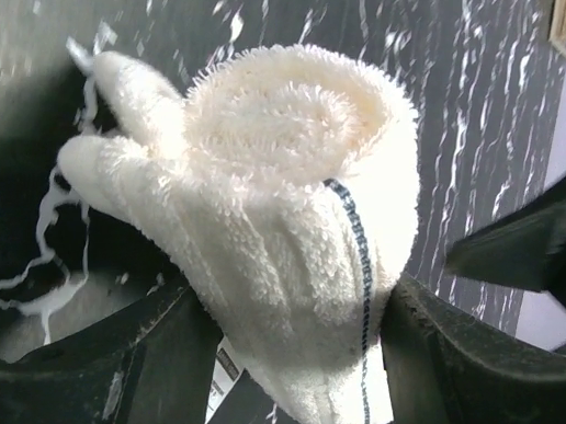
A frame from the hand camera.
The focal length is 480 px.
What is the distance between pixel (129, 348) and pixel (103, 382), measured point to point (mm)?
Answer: approximately 15 mm
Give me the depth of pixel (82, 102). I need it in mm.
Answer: approximately 141 mm
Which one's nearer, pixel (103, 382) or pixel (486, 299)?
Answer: pixel (103, 382)
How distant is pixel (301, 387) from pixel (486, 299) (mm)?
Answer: approximately 480 mm
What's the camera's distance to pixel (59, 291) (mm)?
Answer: approximately 145 mm
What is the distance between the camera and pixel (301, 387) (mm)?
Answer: approximately 122 mm
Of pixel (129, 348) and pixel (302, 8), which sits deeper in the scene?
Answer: pixel (302, 8)
